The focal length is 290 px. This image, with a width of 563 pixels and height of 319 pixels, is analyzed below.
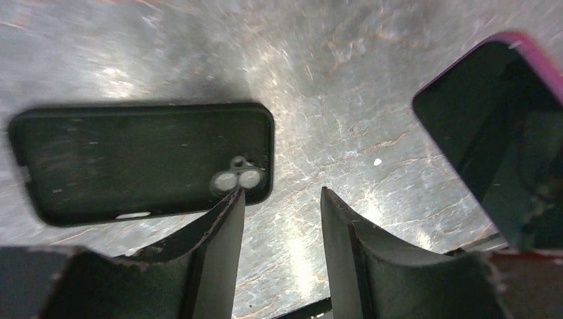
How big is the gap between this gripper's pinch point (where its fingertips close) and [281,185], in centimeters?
8.1

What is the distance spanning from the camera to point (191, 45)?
0.170m

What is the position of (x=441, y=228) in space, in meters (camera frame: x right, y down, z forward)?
(0.172, 0.076, 0.316)

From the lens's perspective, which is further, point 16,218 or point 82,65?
point 16,218

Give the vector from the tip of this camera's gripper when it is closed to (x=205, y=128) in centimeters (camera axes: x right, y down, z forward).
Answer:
(-5.2, -4.0, 4.1)

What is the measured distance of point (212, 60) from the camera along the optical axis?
0.581ft

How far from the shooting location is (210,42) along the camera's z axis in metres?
0.173

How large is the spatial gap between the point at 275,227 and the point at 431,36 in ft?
0.640

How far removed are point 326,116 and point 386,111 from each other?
0.053 metres

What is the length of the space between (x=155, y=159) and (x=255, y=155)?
0.222 ft

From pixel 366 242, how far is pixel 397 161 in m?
0.194

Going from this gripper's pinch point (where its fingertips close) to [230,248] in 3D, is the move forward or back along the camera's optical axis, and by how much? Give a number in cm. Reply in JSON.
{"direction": "back", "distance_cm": 4.6}

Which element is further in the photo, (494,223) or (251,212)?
(251,212)

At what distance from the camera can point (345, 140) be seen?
0.231 m

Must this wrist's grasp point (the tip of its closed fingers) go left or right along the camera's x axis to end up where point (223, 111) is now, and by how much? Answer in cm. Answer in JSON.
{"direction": "left", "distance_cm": 4.0}

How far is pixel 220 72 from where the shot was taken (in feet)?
0.596

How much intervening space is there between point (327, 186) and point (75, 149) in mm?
181

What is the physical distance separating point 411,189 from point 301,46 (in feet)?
0.571

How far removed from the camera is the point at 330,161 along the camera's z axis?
0.234m

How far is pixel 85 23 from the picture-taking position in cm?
15.1

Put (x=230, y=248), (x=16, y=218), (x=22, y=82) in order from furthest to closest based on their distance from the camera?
1. (x=16, y=218)
2. (x=22, y=82)
3. (x=230, y=248)

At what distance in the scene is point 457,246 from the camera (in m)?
0.341

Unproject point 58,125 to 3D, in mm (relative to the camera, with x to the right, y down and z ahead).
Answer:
(-132, -20, 165)

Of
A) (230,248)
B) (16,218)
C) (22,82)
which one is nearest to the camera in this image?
(230,248)

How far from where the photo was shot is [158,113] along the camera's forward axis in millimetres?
177

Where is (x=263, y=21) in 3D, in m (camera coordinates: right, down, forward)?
(-0.014, -0.086, 0.177)

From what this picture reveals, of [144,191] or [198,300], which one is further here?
[144,191]
